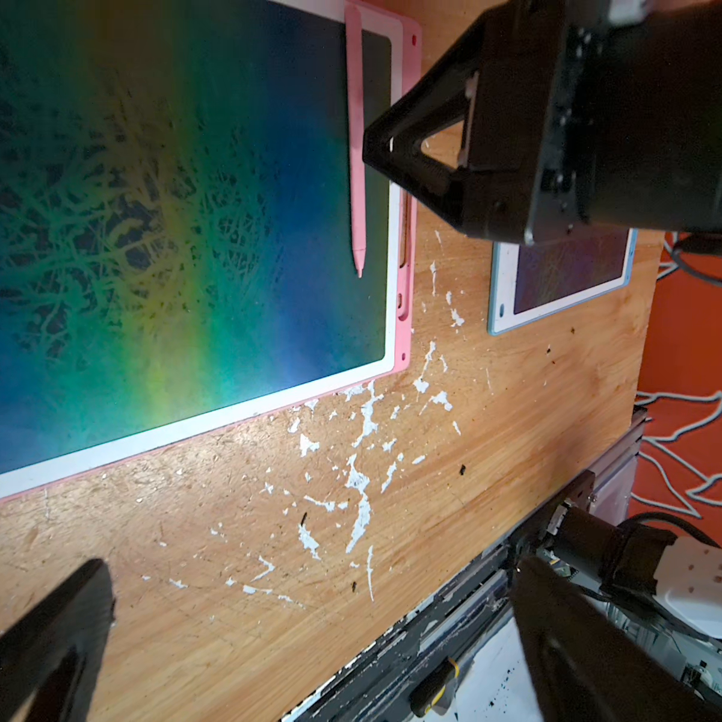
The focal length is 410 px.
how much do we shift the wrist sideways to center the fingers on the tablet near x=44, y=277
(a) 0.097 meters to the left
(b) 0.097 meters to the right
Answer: a
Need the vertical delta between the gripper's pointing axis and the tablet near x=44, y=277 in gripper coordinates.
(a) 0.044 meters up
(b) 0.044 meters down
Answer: a
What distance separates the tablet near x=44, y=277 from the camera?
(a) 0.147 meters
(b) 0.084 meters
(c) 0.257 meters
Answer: a
